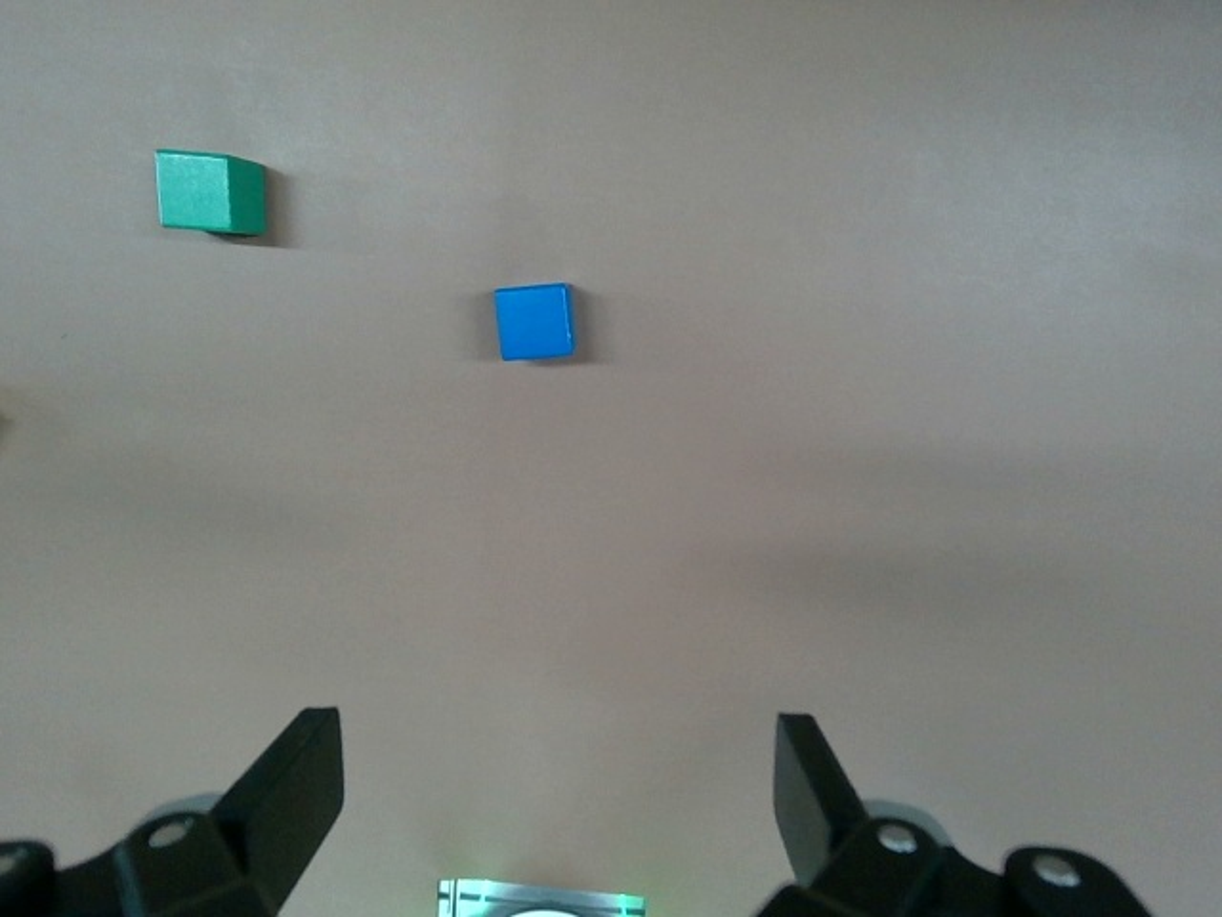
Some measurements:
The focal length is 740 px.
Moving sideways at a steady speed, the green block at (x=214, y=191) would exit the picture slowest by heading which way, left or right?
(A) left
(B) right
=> B
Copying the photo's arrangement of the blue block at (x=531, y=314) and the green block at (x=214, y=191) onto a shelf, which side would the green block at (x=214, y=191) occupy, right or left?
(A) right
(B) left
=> B
